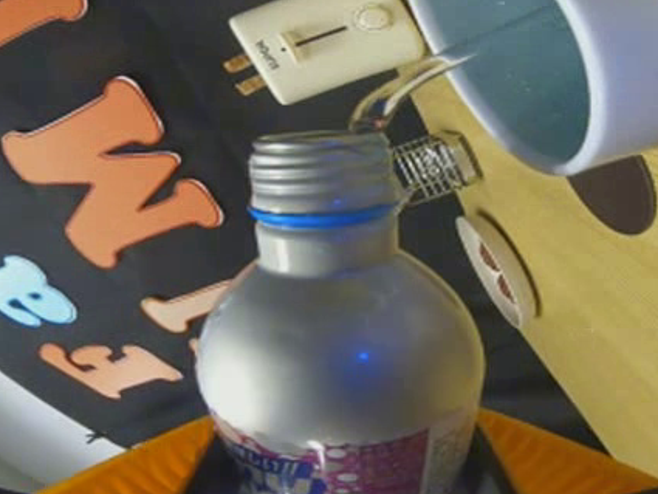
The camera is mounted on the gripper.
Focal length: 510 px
<question>ok so the spot at x=0, y=3 and the spot at x=185, y=318, which one is further away from the camera in this shot</question>
<answer>spot at x=185, y=318</answer>
<question>Give the 3D distance separating the spot at x=185, y=318 and the spot at x=332, y=313. Report lengths in centimetres. Digits only.</question>
<answer>96.0</answer>
<question>Looking at this photo, what's the depth of the spot at x=59, y=37 (centimetres)? Digits only.</question>
<answer>64.8</answer>
<question>Looking at this photo, what's the depth of the spot at x=332, y=313 (centimetres)? Digits only.</question>
<answer>9.4</answer>
<question>What's the front-to-back distance from the spot at x=593, y=41 to the spot at x=341, y=5, relative to the camera (centimetres)? Digits only.</question>
<answer>33.9</answer>
